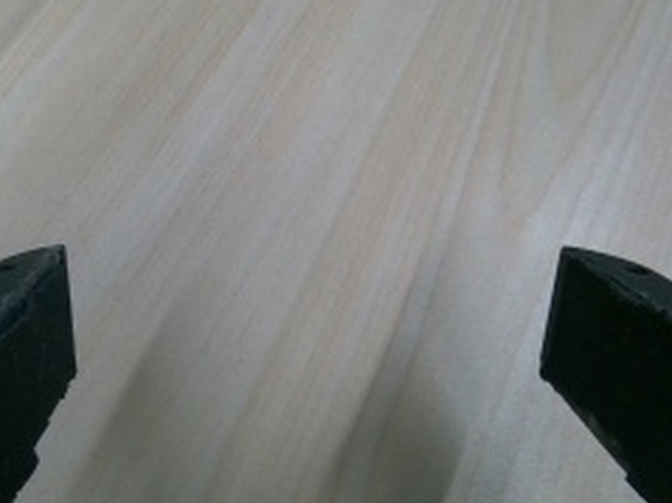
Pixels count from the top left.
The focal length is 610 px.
Prompt: Camera distance of pixel <12, 141>, in centimeters? Leave out the unit.
Response: 13.3

Prompt: what is distance between pixel <425, 262> and pixel <248, 35>
Give it in centimeters. Leave out the unit.
Response: 7.3

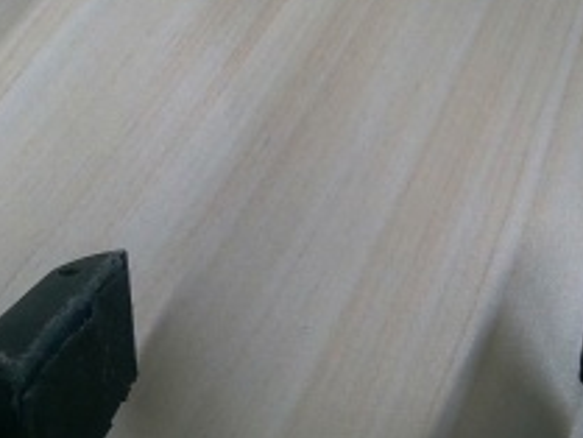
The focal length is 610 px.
Prompt: Camera distance of pixel <439, 171>, in centimeters? Leave out the unit.
Response: 12.6

Prompt: what is distance between pixel <124, 383> and pixel <230, 73>
Give it in centimeters. Leave out the unit.
Response: 7.3

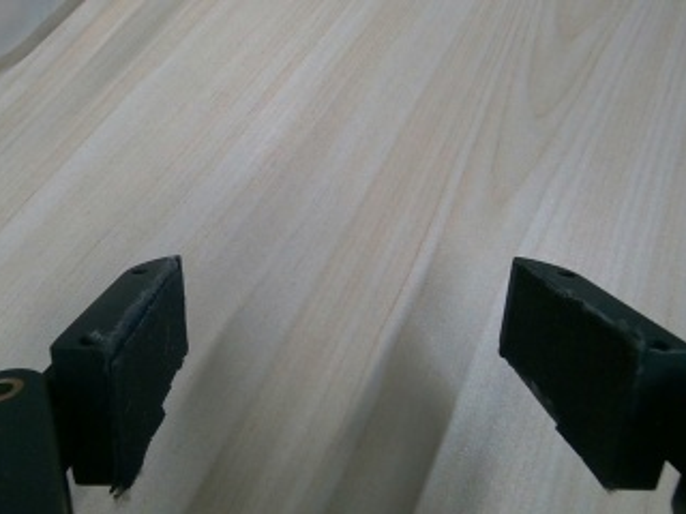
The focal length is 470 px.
Prompt: Camera distance of pixel <412, 382>, in centimeters? Leave out the unit.
Response: 12.4

Prompt: what is distance between pixel <228, 330> and pixel <161, 375>
Give it in centimeters. Leave out the unit.
Response: 4.1

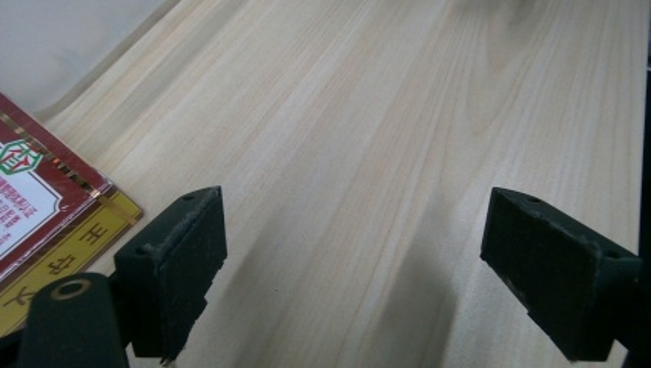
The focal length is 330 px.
Prompt: Camera distance of pixel <263, 103>, in centimeters? Leave out the unit.
Response: 14.6

Prompt: what is distance between pixel <263, 103> and pixel <34, 262>
Give it in centimeters. Leave out the unit.
Response: 9.6

